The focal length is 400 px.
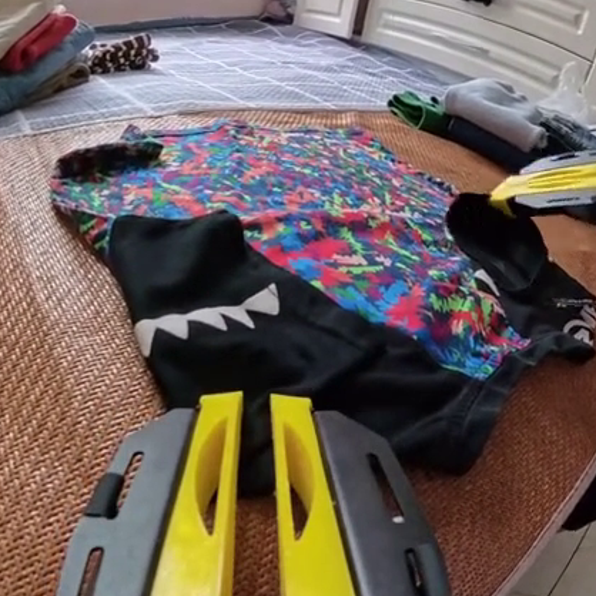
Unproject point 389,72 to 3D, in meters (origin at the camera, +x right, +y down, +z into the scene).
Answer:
(0.534, -1.315, 2.153)

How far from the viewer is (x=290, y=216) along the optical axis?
0.52 meters

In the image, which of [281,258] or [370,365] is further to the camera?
[281,258]

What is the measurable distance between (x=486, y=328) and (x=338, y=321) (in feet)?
0.57

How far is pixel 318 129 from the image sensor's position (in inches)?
36.69

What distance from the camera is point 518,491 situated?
0.958 feet

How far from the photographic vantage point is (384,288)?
1.461ft

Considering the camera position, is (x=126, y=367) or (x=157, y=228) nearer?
(x=126, y=367)

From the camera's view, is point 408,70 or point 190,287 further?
point 408,70

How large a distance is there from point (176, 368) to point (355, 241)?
31.3 cm

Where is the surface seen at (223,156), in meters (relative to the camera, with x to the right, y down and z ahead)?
(-0.126, -0.255, 0.695)

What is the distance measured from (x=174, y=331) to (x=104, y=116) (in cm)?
77.4

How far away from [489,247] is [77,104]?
991 mm

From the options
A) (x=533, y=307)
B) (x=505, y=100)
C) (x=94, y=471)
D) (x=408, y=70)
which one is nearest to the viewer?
(x=94, y=471)

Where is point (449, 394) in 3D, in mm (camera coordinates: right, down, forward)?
(129, 76, 319)

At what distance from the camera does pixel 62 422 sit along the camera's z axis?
0.24 metres

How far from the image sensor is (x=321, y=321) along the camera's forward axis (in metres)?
0.36

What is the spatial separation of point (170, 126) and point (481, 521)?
2.884 feet

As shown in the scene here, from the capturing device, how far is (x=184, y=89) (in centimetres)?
114.1

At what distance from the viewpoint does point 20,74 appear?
0.81 meters

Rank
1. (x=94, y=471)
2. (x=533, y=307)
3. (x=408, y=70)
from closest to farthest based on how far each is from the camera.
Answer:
1. (x=94, y=471)
2. (x=533, y=307)
3. (x=408, y=70)

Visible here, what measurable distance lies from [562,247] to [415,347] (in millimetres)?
630

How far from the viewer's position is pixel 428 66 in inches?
91.34
